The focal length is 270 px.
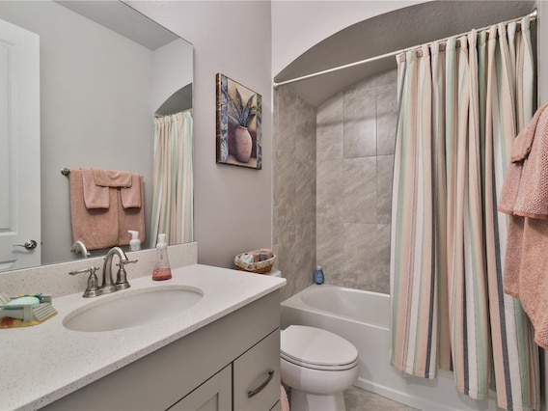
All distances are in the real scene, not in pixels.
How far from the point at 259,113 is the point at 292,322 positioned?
149 centimetres

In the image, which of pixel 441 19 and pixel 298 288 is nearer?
pixel 441 19

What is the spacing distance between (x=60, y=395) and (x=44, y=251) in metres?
0.58

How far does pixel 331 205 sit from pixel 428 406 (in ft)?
5.03

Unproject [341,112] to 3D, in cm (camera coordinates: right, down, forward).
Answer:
(61, -84, 245)

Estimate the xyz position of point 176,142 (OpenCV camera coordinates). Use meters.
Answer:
(-0.45, -0.29, 1.24)

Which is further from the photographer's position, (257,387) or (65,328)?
(257,387)

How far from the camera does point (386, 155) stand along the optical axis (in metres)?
2.24

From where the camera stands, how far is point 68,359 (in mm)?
501

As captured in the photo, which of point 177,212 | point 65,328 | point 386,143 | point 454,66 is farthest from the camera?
point 386,143

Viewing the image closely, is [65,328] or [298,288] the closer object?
[65,328]

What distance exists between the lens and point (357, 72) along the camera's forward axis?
2.22m

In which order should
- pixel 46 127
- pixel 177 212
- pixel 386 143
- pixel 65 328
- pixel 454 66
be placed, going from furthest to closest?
pixel 386 143 > pixel 454 66 > pixel 177 212 > pixel 46 127 > pixel 65 328

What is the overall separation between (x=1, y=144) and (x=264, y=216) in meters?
1.39

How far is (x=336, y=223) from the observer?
2485mm

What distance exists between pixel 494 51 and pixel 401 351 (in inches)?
66.2

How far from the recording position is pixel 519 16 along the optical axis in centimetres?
150

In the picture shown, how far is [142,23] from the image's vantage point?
1106 millimetres

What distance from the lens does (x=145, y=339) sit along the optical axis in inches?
22.4

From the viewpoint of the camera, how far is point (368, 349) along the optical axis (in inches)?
68.3

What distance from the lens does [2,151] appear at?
0.75 meters

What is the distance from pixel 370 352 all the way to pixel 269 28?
2314mm

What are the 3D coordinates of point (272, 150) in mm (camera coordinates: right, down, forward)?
(-11, -396, 1956)
